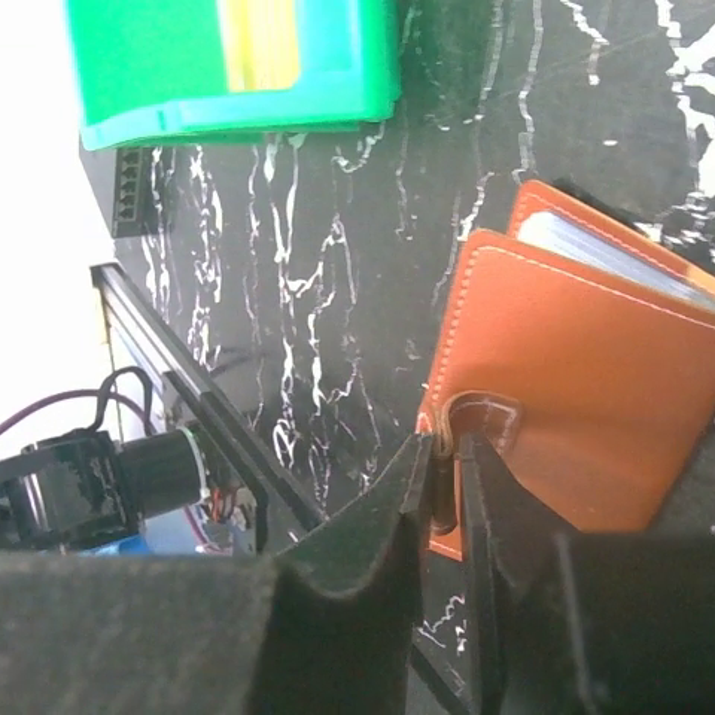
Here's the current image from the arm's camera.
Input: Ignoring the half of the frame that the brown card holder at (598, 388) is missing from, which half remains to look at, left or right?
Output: Right
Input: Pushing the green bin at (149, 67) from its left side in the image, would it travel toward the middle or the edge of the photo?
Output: The middle
